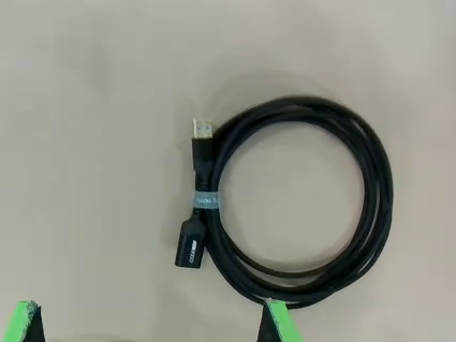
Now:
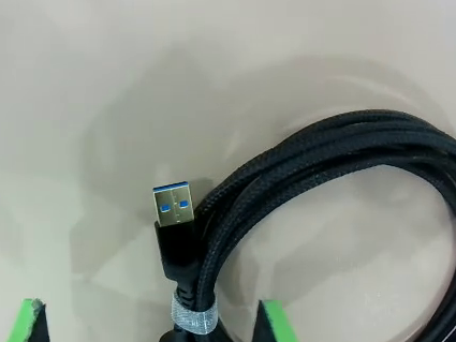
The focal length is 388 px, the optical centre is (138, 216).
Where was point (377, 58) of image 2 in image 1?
[304, 72]
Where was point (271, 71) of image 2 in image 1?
[252, 74]
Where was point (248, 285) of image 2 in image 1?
[236, 193]
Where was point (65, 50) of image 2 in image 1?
[151, 51]
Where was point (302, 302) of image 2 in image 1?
[267, 208]
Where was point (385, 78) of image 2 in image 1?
[308, 83]
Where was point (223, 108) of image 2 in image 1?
[227, 90]
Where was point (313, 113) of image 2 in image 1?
[271, 97]
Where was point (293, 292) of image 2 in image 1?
[262, 200]
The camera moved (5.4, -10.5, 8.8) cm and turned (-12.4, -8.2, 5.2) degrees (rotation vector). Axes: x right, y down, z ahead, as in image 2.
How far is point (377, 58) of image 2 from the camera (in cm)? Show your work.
Match in image 1: (304, 72)
Lens distortion: too large to triangulate
Estimated depth ≈ 10.6 cm
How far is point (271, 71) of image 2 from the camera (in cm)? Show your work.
Match in image 1: (252, 74)
Lens distortion: too large to triangulate
Estimated depth ≈ 11.6 cm
